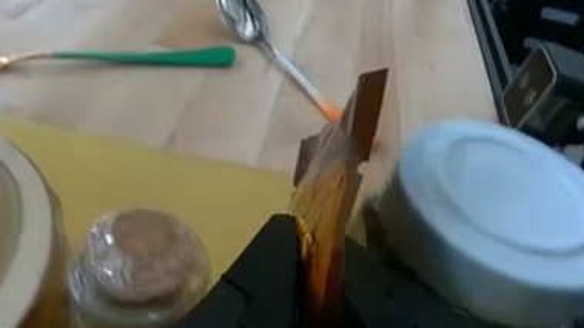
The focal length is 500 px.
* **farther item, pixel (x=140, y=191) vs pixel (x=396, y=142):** pixel (x=396, y=142)
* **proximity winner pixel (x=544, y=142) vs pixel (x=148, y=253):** pixel (x=148, y=253)
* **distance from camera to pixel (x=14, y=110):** 24.4 centimeters
